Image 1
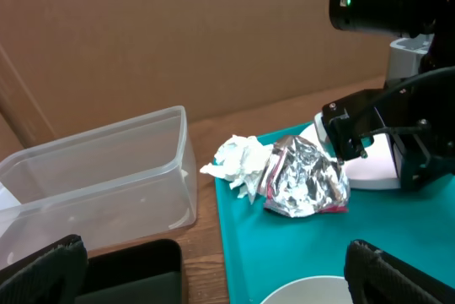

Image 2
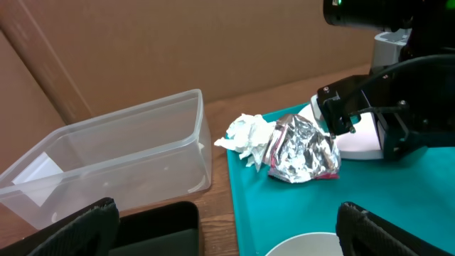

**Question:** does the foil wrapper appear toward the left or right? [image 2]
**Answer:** Right

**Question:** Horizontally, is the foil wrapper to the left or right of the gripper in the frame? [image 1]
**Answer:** Right

